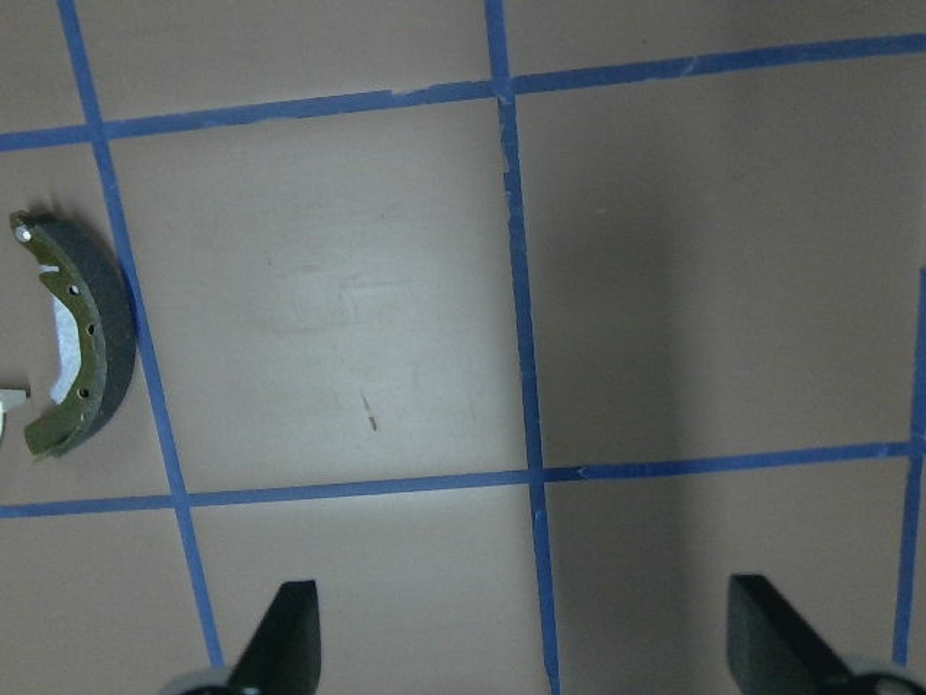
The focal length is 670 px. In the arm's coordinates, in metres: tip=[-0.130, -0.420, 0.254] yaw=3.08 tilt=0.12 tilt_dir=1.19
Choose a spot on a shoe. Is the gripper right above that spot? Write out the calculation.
Shoe: at (80, 349)
Spot straight below the gripper: (504, 347)
Gap right in the picture: about -0.261 m
Gap up in the picture: about 0.008 m
Picture right, in the arm's axes = (cos(yaw), sin(yaw)) = (cos(3.08), sin(3.08)) = (-0.998, 0.062)
Picture up, in the arm's axes = (-sin(yaw), cos(yaw)) = (-0.062, -0.998)
Move = gap right * picture right + gap up * picture up = -0.261 * (-0.998, 0.062) + 0.008 * (-0.062, -0.998) = (0.260, -0.024) m
Target = tip + move = (-0.130, -0.420) + (0.260, -0.024) = (0.130, -0.444) m
Length of the move = sqrt(0.260^2 + (-0.024)^2) = 0.261 m
Lined up (within 0.02 m)? 0.261 >= 0.02, so no
